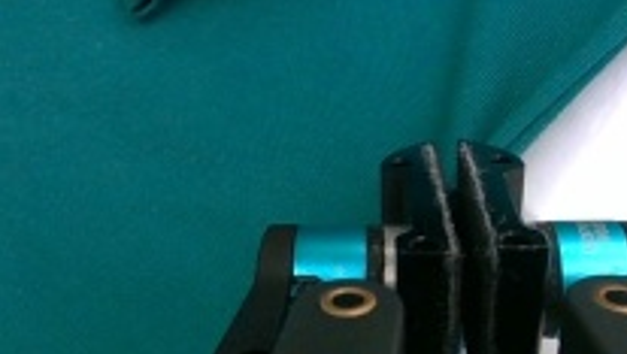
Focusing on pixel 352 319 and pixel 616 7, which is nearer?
pixel 352 319

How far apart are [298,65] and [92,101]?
55 mm

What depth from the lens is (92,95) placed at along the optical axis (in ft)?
0.591

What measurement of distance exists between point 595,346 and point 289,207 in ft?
0.302

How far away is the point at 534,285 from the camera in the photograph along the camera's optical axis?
7.9cm

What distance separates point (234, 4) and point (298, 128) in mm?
41

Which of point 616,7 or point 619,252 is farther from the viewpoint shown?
point 616,7

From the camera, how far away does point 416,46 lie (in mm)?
154

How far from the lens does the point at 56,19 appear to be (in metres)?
0.193

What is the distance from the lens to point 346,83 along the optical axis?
0.159 meters

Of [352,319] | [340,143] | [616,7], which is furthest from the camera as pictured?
[340,143]

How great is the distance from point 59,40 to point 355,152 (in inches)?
3.66

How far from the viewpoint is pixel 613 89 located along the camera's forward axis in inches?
4.95

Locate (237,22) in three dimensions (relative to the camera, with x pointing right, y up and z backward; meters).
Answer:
(-0.018, 0.039, -0.175)

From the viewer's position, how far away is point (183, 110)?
0.172m

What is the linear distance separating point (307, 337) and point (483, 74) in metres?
0.080

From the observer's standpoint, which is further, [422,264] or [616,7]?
[616,7]

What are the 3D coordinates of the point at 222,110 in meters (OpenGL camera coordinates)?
(-0.022, 0.016, -0.168)

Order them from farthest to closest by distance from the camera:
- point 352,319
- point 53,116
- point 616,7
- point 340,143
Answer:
point 53,116, point 340,143, point 616,7, point 352,319

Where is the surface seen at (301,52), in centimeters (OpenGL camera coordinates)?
(-0.2, 3.0, -16.7)

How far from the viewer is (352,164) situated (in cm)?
14.7

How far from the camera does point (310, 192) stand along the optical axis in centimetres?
14.8

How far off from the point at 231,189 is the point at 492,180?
0.260 ft
